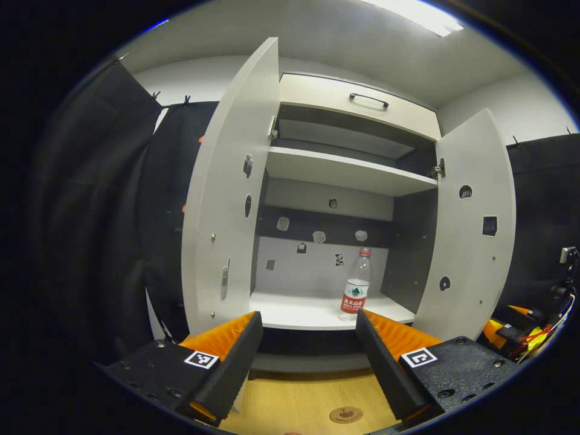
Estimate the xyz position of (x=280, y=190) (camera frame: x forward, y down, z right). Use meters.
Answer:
(0.680, -0.108, -0.034)

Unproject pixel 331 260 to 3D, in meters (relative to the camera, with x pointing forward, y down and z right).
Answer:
(0.674, 0.179, 0.151)

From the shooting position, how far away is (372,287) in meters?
0.674

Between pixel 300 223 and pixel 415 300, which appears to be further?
pixel 300 223

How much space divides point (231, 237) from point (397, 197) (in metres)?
0.654

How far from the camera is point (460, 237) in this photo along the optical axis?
310 millimetres

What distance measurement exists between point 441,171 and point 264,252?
637 millimetres

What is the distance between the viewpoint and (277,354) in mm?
438

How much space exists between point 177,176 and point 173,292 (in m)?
0.642

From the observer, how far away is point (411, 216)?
55.1cm

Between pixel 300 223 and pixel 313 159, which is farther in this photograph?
pixel 300 223

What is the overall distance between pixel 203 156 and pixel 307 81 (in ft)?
1.554

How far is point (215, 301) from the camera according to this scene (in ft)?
0.594

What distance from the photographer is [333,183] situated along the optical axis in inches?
25.68

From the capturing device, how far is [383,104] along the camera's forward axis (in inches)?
15.94

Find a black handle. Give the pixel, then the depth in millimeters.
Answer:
(368, 99), 411 millimeters

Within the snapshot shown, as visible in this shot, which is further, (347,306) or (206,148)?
(347,306)

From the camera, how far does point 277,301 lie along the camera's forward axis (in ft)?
1.763

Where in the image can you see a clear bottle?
[356,287]
